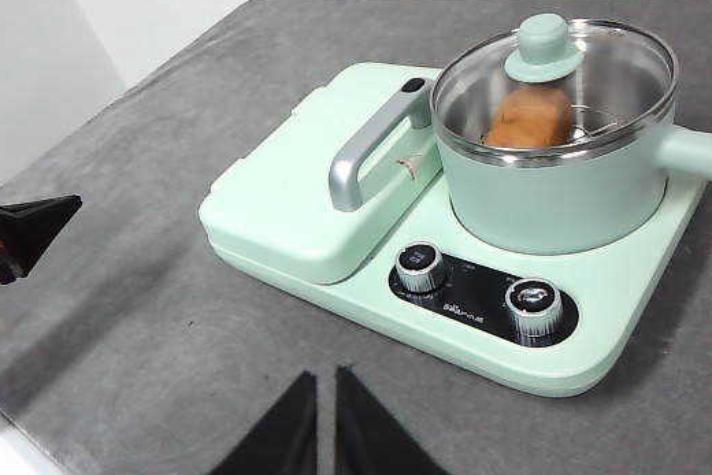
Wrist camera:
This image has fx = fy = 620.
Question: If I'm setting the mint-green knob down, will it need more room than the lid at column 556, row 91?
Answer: no

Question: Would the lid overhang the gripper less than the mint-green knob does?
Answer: no

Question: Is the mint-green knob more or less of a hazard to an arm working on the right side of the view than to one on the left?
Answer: more

